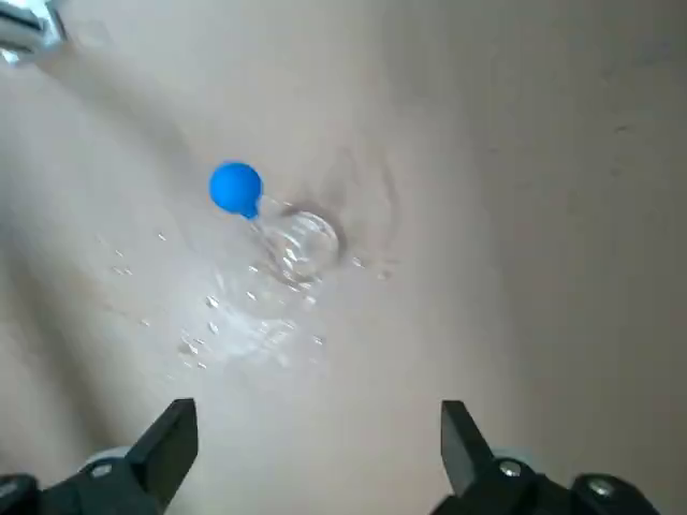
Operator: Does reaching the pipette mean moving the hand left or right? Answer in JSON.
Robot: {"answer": "left"}
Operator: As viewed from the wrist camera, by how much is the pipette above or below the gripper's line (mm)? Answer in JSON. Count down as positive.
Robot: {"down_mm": -87}
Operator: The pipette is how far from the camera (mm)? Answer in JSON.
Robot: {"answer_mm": 262}
